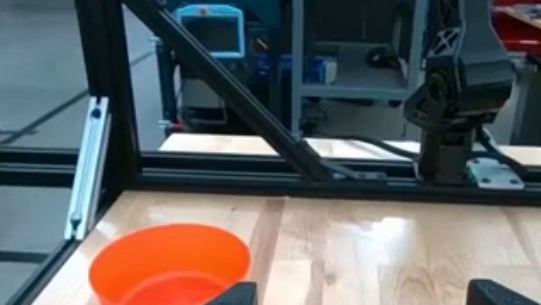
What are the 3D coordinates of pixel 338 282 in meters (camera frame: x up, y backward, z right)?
(-0.108, -0.447, 0.057)

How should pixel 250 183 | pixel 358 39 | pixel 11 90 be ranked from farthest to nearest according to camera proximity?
pixel 11 90, pixel 358 39, pixel 250 183

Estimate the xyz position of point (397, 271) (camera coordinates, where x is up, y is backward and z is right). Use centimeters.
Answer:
(-10.3, -45.8, 10.9)

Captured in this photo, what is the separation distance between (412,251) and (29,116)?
316.5 cm

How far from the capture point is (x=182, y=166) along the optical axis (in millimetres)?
645

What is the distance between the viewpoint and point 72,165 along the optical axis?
64.1 cm

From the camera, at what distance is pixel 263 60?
274.5cm

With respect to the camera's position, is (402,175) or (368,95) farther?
(368,95)

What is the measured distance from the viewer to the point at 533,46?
299.2 centimetres

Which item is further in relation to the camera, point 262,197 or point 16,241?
point 16,241

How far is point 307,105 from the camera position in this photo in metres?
3.013

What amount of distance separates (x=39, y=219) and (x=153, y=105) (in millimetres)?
1071

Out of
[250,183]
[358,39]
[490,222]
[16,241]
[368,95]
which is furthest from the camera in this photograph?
[358,39]

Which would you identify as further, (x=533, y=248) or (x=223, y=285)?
(x=533, y=248)

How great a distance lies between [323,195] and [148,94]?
2892 millimetres

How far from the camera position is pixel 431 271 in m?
0.457

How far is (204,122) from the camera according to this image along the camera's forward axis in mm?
2717

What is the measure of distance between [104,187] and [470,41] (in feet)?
1.313

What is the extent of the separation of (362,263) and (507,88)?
0.223 metres

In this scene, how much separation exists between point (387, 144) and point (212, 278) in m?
0.341

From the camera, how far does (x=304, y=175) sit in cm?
59.2

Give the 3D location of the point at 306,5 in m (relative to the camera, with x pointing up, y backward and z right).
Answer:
(0.654, -2.542, 0.166)

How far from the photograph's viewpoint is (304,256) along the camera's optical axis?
0.485 meters
